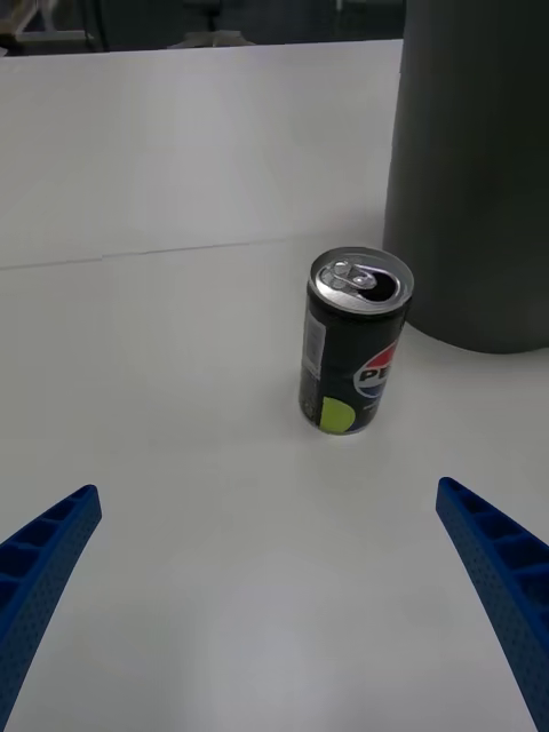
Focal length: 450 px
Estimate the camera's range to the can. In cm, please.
22.2 cm
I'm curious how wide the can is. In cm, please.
4.8 cm
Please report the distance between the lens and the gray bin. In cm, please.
24.7 cm
